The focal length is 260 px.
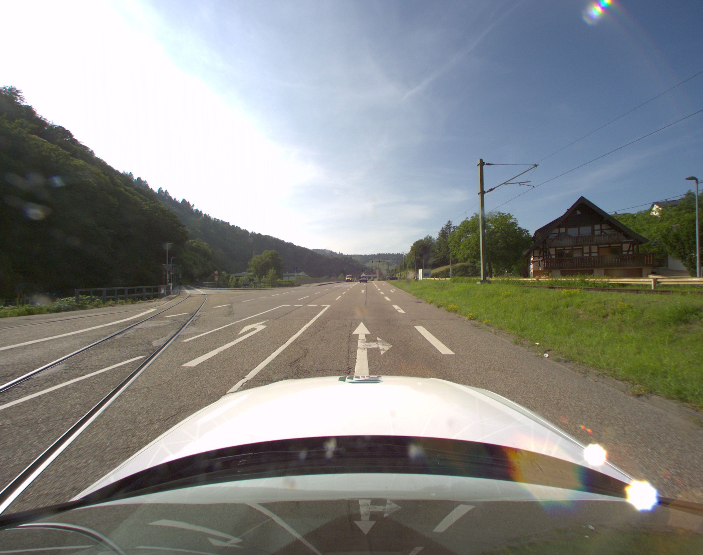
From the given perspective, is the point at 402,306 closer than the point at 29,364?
No

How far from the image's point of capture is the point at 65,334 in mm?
6517

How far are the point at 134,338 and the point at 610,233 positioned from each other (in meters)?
39.9

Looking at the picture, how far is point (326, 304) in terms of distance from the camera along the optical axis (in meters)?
13.9

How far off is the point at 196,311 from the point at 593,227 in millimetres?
39812

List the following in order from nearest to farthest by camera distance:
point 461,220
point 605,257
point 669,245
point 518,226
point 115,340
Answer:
1. point 115,340
2. point 669,245
3. point 605,257
4. point 518,226
5. point 461,220

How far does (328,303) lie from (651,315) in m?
11.6

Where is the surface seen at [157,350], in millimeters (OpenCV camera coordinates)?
(-3934, 1461, 5211)

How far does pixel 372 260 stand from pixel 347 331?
7265cm

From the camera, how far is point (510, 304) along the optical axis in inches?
359

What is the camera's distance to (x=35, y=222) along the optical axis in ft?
216

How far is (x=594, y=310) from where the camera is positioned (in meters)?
6.63

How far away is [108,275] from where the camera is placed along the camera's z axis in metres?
69.8

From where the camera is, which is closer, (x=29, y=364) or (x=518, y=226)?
(x=29, y=364)

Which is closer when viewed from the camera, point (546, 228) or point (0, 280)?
point (546, 228)

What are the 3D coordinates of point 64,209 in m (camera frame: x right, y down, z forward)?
(-62.36, -14.03, 56.18)

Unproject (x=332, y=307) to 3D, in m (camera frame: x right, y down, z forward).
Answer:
(-1.11, 1.47, 12.36)

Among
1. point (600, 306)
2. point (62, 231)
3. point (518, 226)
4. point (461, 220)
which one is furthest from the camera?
point (62, 231)

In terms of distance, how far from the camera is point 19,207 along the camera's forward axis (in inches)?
2524

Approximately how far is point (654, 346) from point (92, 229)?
285 ft

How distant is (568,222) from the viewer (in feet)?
103

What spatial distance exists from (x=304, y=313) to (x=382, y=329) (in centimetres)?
411

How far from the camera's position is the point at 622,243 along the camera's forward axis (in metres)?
29.1
